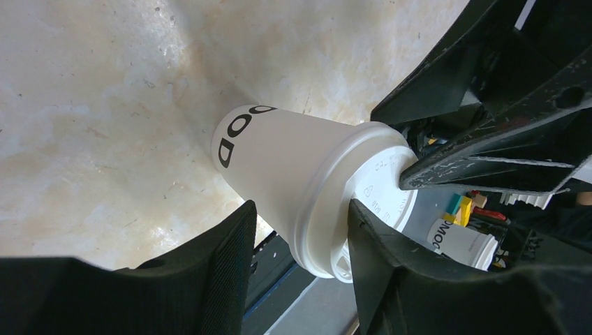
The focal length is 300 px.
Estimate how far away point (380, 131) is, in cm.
14.4
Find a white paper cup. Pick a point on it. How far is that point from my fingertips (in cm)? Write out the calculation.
Where the fingertips would meet: at (300, 206), depth ≈ 14.9 cm
White paper cup: at (299, 160), depth ≈ 14.5 cm
Ahead = object depth - fingertip depth = 14.5 - 14.9 = -0.4 cm
Right of the fingertips ≈ -0.1 cm
Down from the fingertips ≈ -2.3 cm
Distance = √(ahead² + right² + down²) = √((-0.4)² + (-0.1)² + (-2.3)²) = 2.3 cm
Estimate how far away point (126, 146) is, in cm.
17.6
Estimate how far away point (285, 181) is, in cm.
14.6
